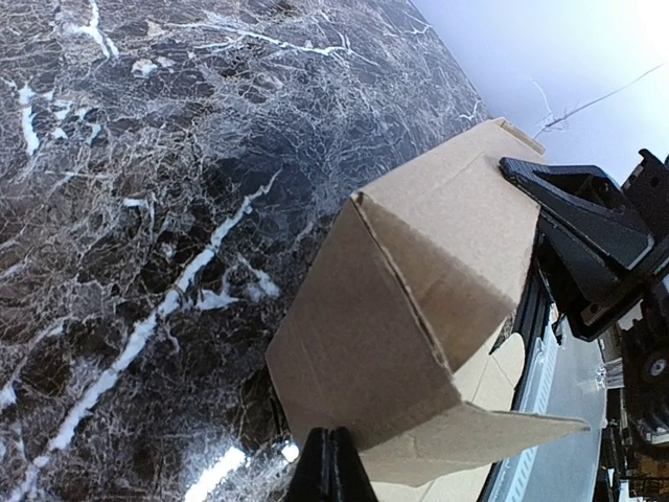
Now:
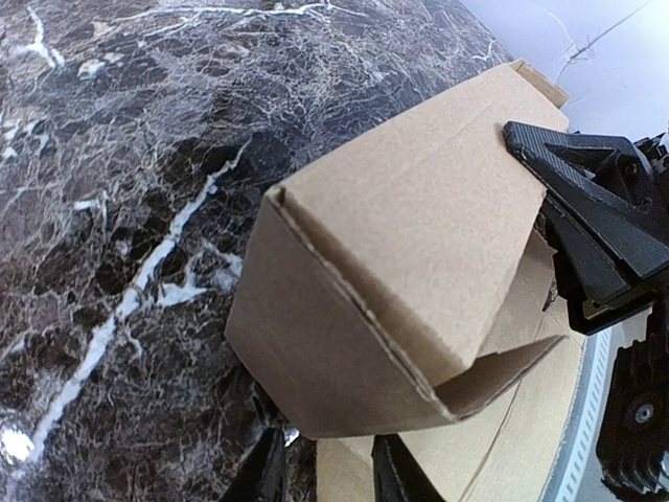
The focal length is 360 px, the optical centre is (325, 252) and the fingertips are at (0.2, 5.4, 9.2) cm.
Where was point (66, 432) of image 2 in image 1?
[98, 420]
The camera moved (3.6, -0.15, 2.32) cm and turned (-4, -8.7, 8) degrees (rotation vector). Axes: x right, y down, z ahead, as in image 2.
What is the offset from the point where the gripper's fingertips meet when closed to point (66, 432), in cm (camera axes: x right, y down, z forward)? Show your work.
Same point in image 1: (98, 420)
Lens distortion: too large to triangulate
Estimated depth ~ 9.4 cm
Right of the camera ~ -9.3 cm
Down from the camera ~ 6.4 cm
Offset = (right, down, depth) - fingertips = (-9.3, 6.4, 9.4) - (0.2, 5.4, 9.2) = (-9.5, 1.0, 0.2) cm
If I closed now, would that point be between the fingertips? no
